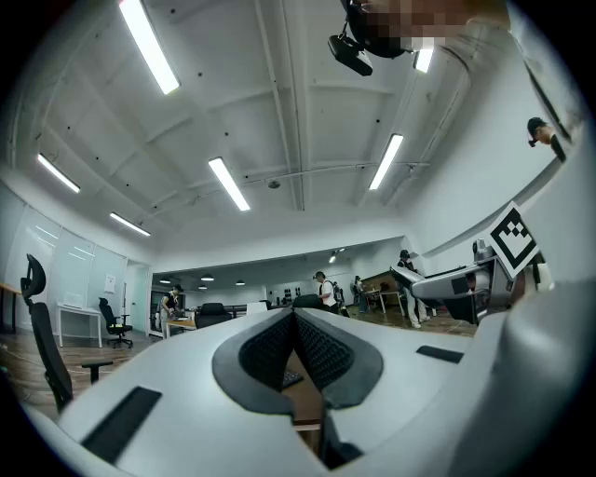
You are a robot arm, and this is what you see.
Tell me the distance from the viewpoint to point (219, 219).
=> 4.20 m, roughly.
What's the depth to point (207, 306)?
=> 1.75 m.
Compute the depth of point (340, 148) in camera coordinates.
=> Depth: 2.51 m.
